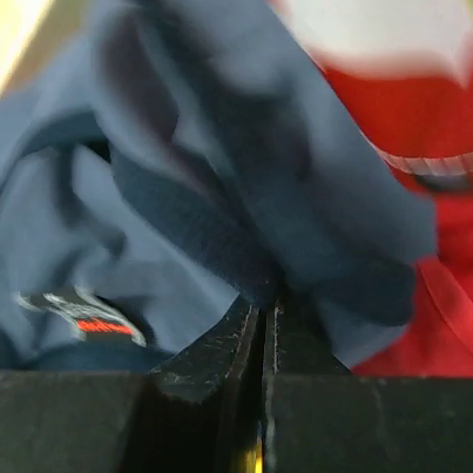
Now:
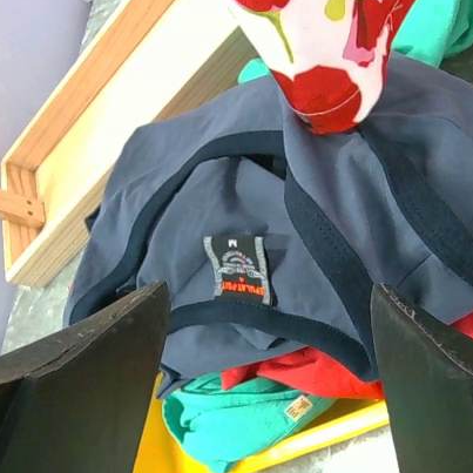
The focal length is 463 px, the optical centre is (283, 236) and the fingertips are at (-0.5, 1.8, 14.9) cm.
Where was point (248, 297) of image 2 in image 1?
[115, 338]
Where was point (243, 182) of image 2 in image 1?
[82, 179]
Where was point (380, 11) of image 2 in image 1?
out of view
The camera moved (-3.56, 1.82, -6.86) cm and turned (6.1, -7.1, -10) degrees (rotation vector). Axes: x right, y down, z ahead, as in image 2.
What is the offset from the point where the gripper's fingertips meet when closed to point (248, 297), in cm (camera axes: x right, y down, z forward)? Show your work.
In image 1: (115, 338)
Lens distortion: small
Corrected for the turn = (115, 338) rotated by (-6.1, 7.1, 10) degrees = (155, 360)
Shift in x = 155 - 248 = -93 px
Pixels from centre = 155 - 283 = -128 px
Depth = (focal length × move right - pixels from centre × move ahead) / shift = (463 × (-3.56) - (-128) × (-6.86)) / (-93) = (-1648.28 - 878.08) / (-93) = -2526.36 / (-93) = 27.2 cm
Right of the camera = (x - centre x) × depth / focal length = (248 - 283) × 27.2 / 463 = -2.1 cm
Down from the camera = (y - centre y) × depth / focal length = (297 - 236) × 27.2 / 463 = 3.6 cm
From the fingertips = (right, down, depth) - fingertips = (-2.1, 3.6, 27.2) - (-0.5, 1.8, 14.9) = (-1.6, 1.8, 12.3) cm
Is that point where the fingertips would close? no
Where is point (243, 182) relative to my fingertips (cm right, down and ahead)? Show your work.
In image 1: (82, 179)
Lens distortion: small
Corrected for the turn = (82, 179) rotated by (-6.1, 7.1, 10) degrees = (156, 202)
Shift in x = 156 - 243 = -87 px
Pixels from centre = 156 - 283 = -127 px
Depth = (focal length × move right - pixels from centre × move ahead) / shift = (463 × (-3.56) - (-127) × (-6.86)) / (-87) = (-1648.28 - 871.22) / (-87) = -2519.5 / (-87) = 29.0 cm
Right of the camera = (x - centre x) × depth / focal length = (243 - 283) × 29.0 / 463 = -2.5 cm
Down from the camera = (y - centre y) × depth / focal length = (182 - 236) × 29.0 / 463 = -3.4 cm
From the fingertips = (right, down, depth) - fingertips = (-2.5, -3.4, 29.0) - (-0.5, 1.8, 14.9) = (-2.0, -5.2, 14.1) cm
Is that point where the fingertips would close? no
